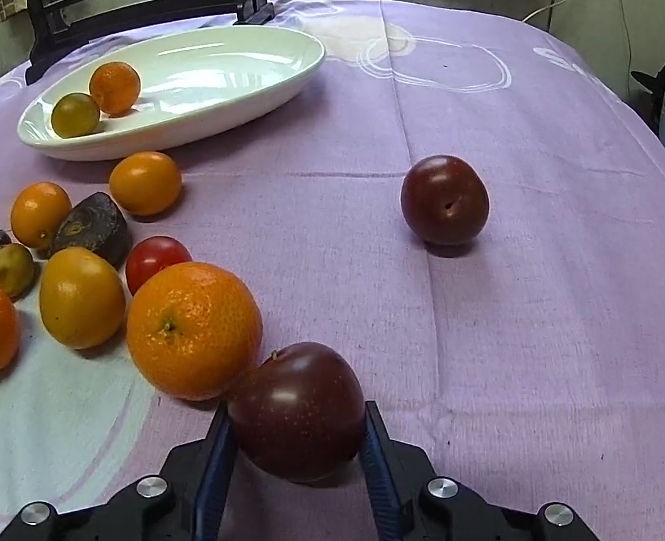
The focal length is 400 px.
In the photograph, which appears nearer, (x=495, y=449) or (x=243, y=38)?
(x=495, y=449)

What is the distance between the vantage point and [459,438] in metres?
0.120

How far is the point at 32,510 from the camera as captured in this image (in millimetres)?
52

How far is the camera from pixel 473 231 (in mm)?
166

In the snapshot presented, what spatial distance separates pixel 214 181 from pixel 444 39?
1.101ft

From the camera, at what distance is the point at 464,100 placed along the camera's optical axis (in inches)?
11.20

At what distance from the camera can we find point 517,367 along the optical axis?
0.137 m

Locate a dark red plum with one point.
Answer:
(296,411)

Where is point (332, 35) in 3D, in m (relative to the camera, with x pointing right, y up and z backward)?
(0.005, 0.260, -0.386)

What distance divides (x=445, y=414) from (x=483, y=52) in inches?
15.43

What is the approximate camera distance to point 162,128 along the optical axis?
19.5cm

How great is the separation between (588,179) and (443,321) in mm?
167

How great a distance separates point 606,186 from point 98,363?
30.7 centimetres

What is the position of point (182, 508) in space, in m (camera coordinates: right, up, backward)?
(-0.030, -0.048, -0.066)

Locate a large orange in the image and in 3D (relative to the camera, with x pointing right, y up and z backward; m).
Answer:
[193,330], at (-0.040, -0.017, -0.109)

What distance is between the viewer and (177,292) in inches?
4.45

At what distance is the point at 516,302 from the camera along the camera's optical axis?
157 mm

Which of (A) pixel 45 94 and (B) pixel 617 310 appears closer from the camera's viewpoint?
(B) pixel 617 310

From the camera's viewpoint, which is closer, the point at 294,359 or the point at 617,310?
the point at 294,359
